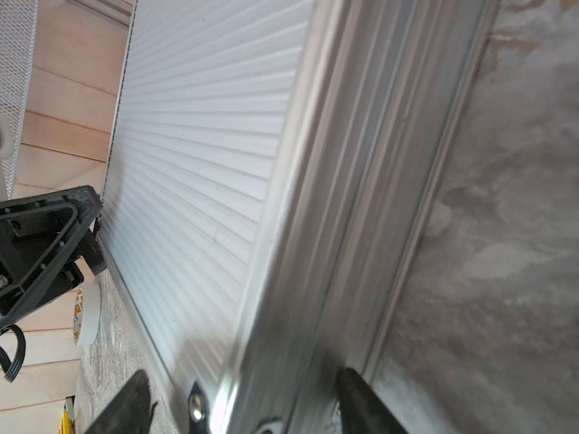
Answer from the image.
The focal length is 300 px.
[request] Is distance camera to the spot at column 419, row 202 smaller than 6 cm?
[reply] Nope.
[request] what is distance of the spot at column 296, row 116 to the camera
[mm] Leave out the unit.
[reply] 63
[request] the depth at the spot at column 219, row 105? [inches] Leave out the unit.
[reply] 3.7
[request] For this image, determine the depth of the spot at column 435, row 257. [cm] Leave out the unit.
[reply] 10.5
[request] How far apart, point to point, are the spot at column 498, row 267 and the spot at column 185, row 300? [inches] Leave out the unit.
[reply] 3.6
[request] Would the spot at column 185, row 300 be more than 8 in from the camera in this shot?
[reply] Nope.
